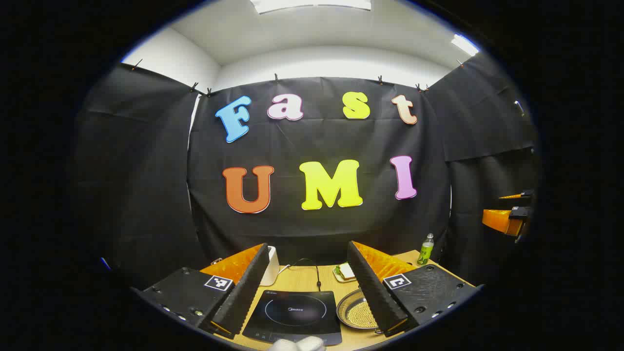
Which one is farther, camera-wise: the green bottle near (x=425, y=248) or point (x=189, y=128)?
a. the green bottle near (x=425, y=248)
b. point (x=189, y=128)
b
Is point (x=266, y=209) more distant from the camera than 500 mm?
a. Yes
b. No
a
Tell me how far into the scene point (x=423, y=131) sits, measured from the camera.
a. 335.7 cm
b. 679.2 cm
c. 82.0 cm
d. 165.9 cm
c
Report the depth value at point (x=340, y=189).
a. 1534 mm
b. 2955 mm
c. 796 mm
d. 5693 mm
c
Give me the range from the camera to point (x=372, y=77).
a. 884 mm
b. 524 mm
a
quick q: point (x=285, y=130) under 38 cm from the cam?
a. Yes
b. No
b
